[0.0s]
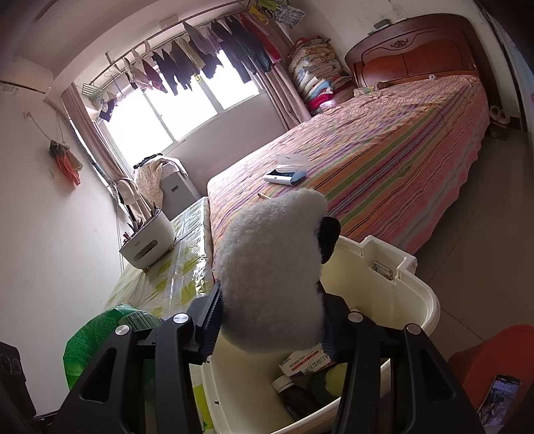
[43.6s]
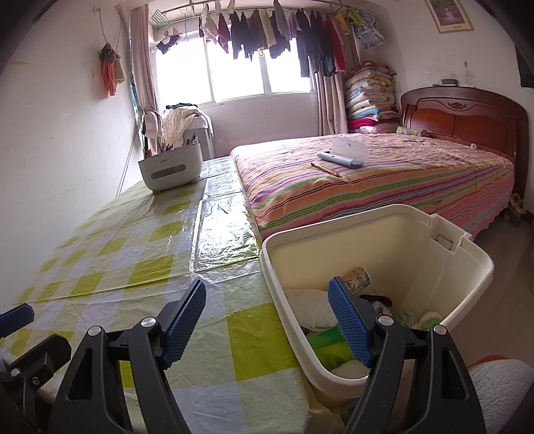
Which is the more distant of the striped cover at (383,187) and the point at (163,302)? The striped cover at (383,187).
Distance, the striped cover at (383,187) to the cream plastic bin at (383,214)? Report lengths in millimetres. Roughly 209 millimeters.
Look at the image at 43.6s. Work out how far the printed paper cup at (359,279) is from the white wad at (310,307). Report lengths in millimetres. Roughly 79 millimeters.
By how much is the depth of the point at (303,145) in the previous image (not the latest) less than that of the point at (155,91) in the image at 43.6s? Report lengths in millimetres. 578 millimeters.
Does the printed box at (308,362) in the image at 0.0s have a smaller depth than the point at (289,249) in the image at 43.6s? No.
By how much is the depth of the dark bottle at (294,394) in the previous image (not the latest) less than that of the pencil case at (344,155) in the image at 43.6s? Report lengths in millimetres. 271 millimeters.
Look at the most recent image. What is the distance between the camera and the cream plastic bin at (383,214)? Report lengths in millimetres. Roughly 238 millimeters.
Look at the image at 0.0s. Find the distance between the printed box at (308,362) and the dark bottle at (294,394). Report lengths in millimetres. Roughly 60 millimeters.
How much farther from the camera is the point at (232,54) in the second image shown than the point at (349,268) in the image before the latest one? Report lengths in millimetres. 1659 millimeters.
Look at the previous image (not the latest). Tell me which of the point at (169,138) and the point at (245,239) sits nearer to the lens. The point at (245,239).
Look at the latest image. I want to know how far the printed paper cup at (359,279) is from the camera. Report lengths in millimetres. Roughly 240 millimeters.
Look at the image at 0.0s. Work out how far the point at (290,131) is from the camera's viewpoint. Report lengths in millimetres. Roughly 1472 millimeters.
